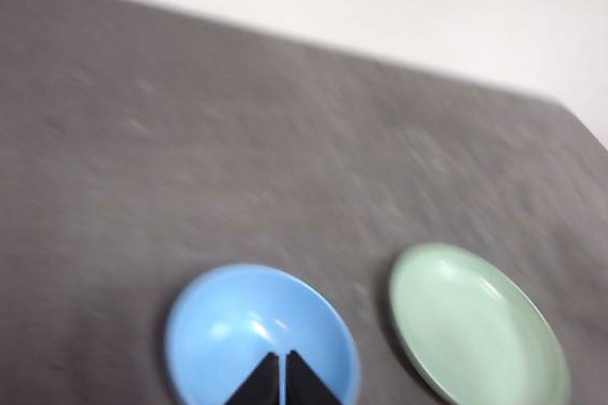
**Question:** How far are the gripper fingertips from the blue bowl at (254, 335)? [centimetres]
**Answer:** 26.1

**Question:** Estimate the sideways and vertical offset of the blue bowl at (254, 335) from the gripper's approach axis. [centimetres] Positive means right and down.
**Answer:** -2.4, 12.5

